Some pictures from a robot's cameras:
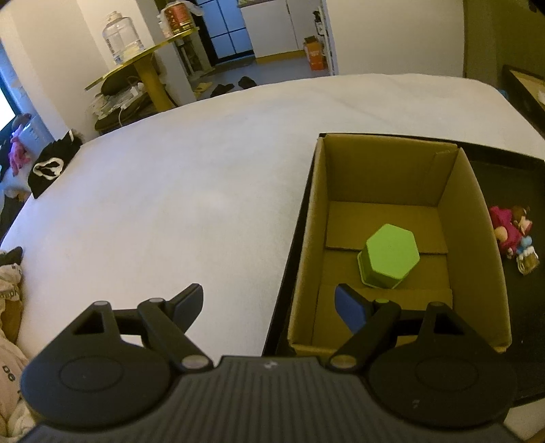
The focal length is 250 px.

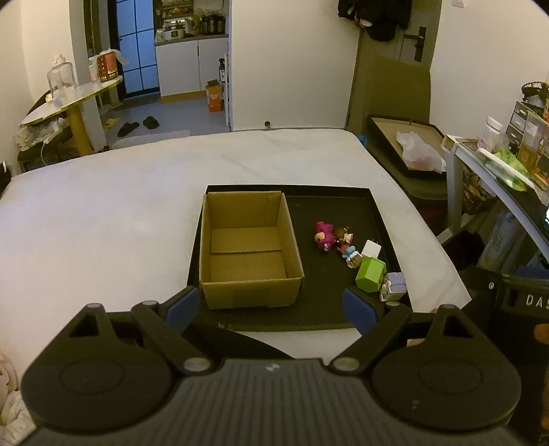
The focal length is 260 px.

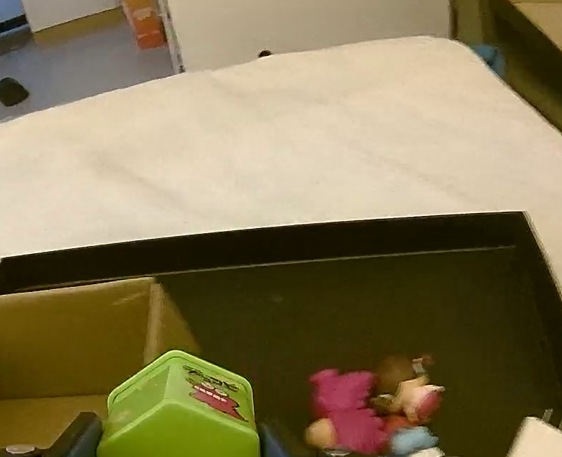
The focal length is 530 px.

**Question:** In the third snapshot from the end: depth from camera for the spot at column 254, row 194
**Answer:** Roughly 14.6 inches.

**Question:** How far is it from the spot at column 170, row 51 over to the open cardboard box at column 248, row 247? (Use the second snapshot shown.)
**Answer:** Somewhere around 106.7 inches.

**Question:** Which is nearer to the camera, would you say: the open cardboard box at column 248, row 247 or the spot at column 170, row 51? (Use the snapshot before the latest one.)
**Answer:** Closer: the open cardboard box at column 248, row 247

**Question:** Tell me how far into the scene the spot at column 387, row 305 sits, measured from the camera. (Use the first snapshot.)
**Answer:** Depth: 3.6 inches.

